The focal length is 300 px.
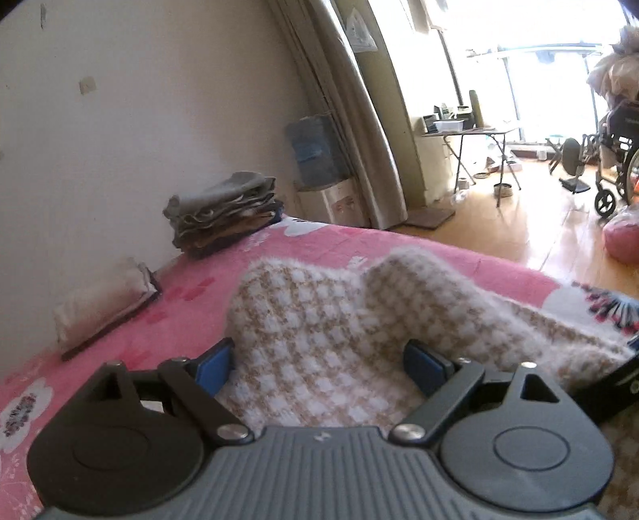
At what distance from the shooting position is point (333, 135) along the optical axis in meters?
1.516

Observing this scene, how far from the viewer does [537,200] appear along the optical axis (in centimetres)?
150.9

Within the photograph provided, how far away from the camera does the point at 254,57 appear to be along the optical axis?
142.2cm

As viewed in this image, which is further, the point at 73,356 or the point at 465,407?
the point at 73,356

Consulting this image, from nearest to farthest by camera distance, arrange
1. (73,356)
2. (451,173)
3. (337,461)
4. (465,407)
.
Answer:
(337,461), (465,407), (73,356), (451,173)

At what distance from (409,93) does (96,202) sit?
187.7 cm

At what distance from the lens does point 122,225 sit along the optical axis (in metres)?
1.288

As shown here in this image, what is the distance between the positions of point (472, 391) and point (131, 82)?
1753 millimetres

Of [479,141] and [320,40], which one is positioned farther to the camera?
[479,141]

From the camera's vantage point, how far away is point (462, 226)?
4.969 ft

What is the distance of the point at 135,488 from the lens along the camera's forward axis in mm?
35

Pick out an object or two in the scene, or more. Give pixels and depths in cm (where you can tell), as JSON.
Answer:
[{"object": "fuzzy beige-and-white houndstooth garment", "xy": [327, 329]}, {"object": "folding table", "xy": [472, 132], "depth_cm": 137.9}, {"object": "water dispenser", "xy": [319, 160]}, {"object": "pink flowered bed cover", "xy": [339, 237], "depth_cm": 51.2}, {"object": "wheelchair", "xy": [616, 160]}]

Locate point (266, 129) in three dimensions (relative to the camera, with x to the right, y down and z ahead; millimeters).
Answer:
(-301, -737, 1562)

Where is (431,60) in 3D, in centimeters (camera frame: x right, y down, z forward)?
(78.8, -143.1, 168.1)

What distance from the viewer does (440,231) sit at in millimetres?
1522

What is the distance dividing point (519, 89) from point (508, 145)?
58.4 centimetres

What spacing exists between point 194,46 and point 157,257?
1197 mm

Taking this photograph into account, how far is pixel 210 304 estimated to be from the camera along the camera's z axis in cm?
45.7
